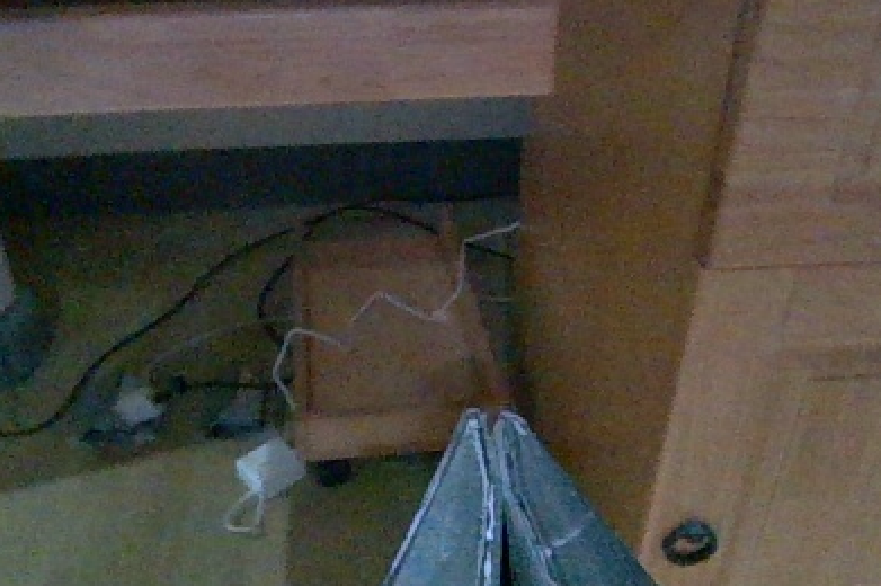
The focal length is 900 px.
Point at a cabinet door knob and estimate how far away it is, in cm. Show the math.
Location: (688, 544)
Endpoints: (665, 555), (714, 531)
Size in pixels = √((714 − 665)² + (555 − 531)²) = 55 px
True size ≈ 4.0 cm
Distance = focal length × true size ÷ size in pixels = 900 × 4.0 ÷ 55 = 65.5 cm
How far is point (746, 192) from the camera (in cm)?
49.0
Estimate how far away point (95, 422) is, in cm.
114.0
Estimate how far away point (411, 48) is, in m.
0.41
